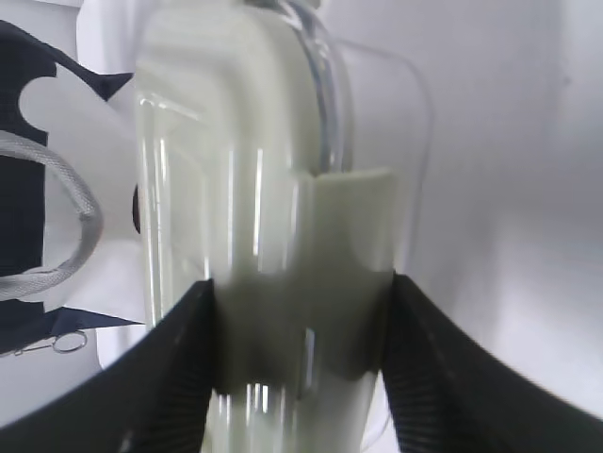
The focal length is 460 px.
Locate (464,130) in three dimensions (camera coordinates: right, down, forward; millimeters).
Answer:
(51, -25, 146)

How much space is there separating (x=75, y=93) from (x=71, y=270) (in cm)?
13.4

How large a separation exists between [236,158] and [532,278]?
90 mm

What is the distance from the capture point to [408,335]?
0.09 meters

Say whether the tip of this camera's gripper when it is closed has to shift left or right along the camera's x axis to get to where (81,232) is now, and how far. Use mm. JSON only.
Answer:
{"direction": "left", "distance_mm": 162}

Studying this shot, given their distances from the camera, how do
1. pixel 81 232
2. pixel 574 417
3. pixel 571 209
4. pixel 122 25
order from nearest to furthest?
pixel 574 417, pixel 571 209, pixel 81 232, pixel 122 25

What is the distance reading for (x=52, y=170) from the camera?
0.33 m

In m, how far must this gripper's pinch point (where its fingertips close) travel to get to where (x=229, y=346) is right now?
0.02

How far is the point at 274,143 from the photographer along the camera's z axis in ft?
0.30

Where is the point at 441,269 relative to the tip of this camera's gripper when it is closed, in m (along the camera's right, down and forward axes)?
(0.048, -0.005, 0.038)

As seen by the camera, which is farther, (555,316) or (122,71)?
(122,71)

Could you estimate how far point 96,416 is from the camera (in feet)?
0.21

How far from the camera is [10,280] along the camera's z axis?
1.056ft

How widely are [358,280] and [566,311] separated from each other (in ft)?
0.22

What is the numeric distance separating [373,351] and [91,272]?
0.33 m

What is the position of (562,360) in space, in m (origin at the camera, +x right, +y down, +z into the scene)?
(0.071, 0.041, 0.127)

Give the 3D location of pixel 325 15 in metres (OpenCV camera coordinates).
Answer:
(0.010, -0.086, 0.207)

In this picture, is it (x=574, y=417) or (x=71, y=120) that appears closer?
(x=574, y=417)

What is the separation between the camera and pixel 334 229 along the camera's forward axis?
8.8cm

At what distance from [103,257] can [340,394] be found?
12.61 inches

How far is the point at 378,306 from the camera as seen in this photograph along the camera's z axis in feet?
0.33

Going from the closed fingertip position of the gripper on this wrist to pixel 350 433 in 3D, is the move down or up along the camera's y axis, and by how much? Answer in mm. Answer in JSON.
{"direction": "down", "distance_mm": 29}

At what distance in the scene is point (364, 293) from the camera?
0.10m

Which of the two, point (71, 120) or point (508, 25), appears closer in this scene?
point (508, 25)

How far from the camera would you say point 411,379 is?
0.09m

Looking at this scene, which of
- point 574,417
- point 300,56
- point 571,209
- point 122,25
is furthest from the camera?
point 122,25
